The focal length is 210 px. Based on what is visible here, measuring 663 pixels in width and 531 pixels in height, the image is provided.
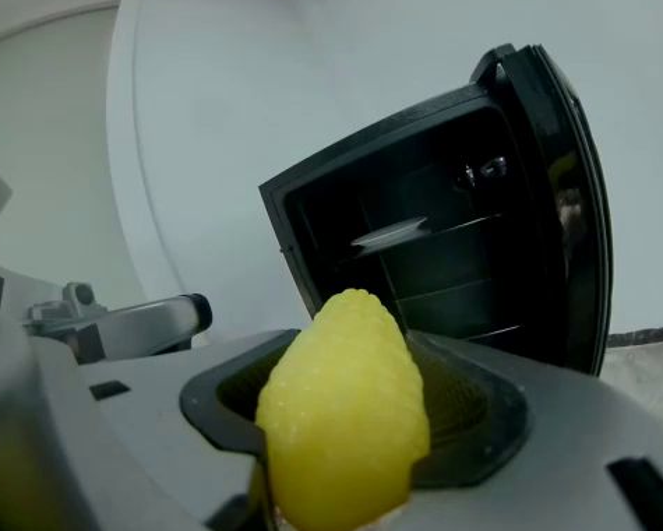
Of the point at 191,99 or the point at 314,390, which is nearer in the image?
the point at 314,390

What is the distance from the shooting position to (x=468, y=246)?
48.2 centimetres

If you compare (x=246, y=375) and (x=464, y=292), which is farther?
(x=464, y=292)

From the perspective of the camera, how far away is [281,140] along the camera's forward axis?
75.0 cm

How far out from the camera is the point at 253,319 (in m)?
0.69

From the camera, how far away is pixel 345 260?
41.0 cm

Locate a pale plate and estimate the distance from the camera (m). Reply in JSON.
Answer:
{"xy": [391, 235], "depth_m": 0.401}

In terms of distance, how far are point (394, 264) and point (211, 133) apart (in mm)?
755

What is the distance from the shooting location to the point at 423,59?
0.56 meters

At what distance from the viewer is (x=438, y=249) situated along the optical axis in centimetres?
52.3

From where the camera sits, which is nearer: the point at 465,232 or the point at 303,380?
the point at 303,380

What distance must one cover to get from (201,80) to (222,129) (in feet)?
0.79

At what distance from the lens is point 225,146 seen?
63.5 centimetres

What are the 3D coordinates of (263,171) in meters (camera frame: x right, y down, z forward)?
(-0.258, -0.336, 0.714)

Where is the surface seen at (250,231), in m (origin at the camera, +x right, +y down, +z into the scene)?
(-0.274, -0.110, 0.693)

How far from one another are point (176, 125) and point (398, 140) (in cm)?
75.6

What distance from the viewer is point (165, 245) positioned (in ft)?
1.79

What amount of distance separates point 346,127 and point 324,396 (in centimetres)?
113.1
